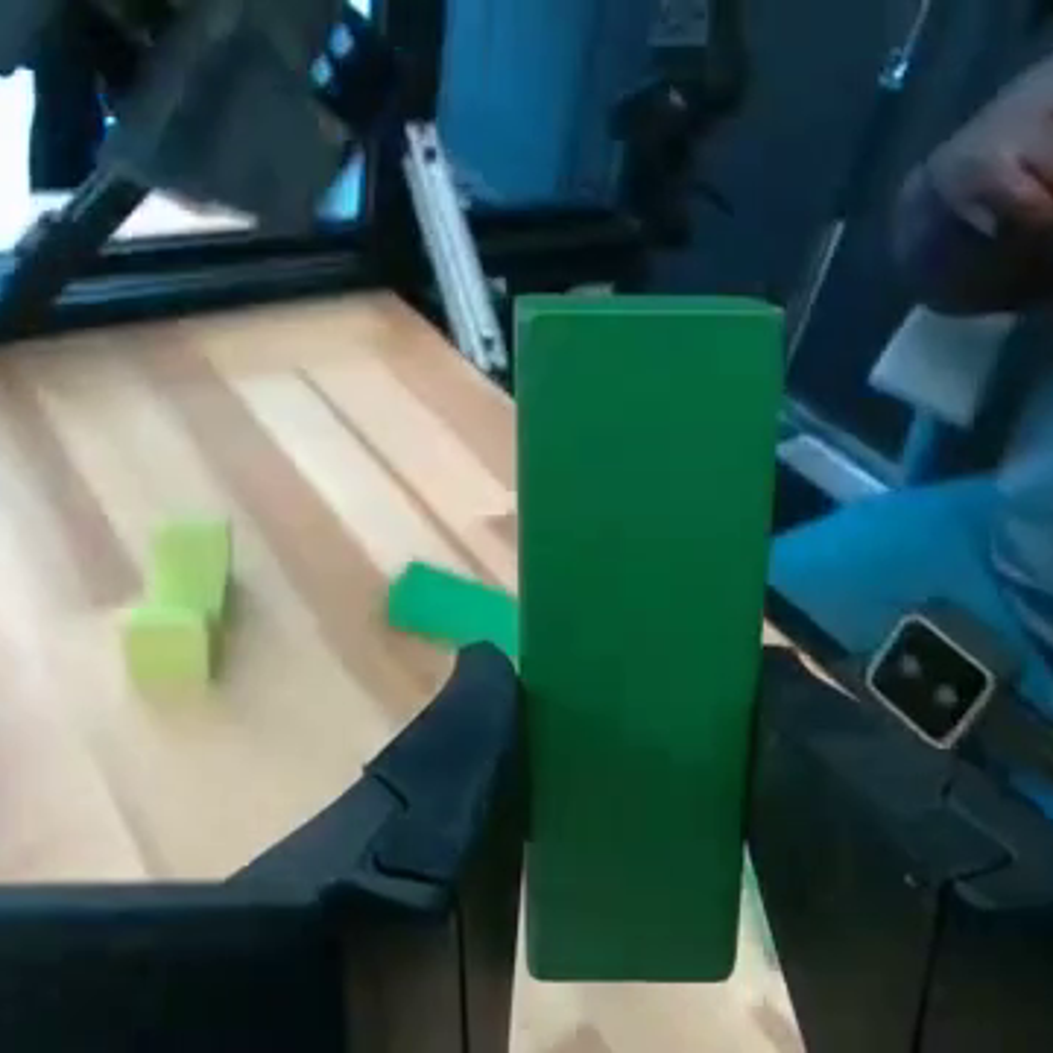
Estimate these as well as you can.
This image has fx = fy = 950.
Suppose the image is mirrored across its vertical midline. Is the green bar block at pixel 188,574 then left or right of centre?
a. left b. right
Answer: b
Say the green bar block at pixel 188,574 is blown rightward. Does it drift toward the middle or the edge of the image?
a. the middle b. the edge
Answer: a
